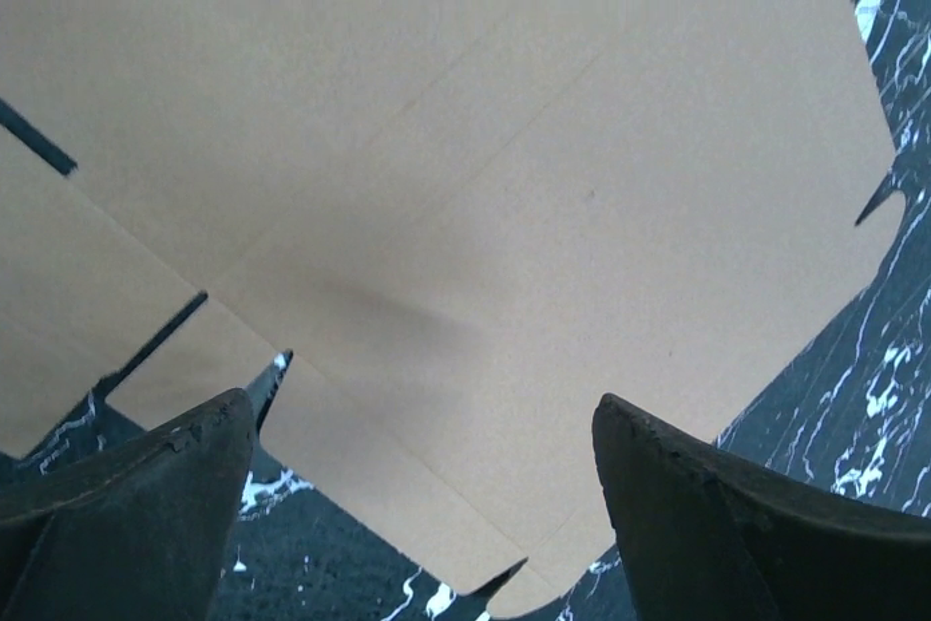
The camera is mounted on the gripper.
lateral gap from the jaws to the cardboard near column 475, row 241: right: 1.7 cm
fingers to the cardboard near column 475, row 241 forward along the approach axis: 5.4 cm
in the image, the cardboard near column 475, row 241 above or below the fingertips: above
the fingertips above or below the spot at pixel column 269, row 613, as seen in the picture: above
